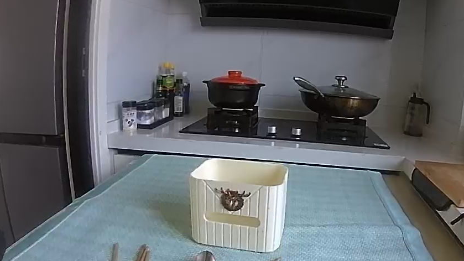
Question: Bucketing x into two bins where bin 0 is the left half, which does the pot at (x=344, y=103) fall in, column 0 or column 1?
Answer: column 1

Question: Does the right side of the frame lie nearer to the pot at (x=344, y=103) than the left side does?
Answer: yes

